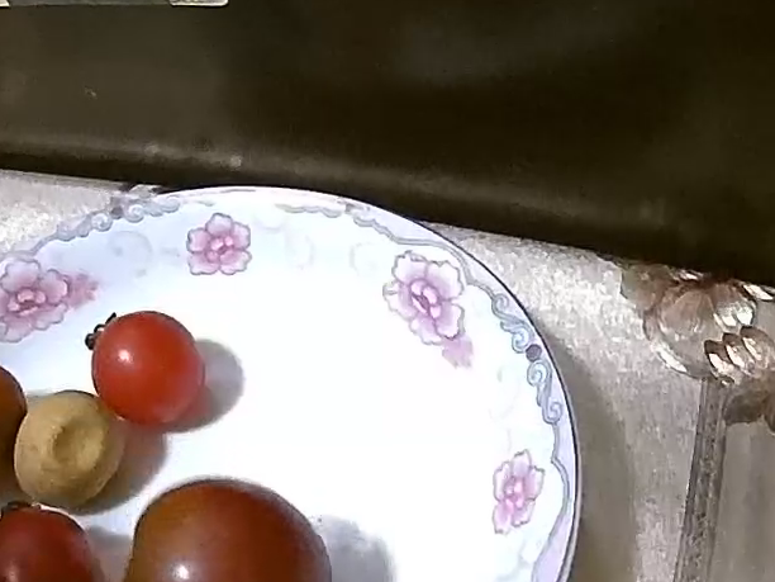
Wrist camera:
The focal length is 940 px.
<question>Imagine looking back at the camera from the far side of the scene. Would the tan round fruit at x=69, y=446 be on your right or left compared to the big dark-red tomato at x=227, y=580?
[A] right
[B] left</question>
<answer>A</answer>
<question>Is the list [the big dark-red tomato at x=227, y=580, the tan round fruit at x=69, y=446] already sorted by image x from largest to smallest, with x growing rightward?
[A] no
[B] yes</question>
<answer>B</answer>
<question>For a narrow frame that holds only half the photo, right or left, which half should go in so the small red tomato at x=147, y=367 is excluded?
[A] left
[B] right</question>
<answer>B</answer>
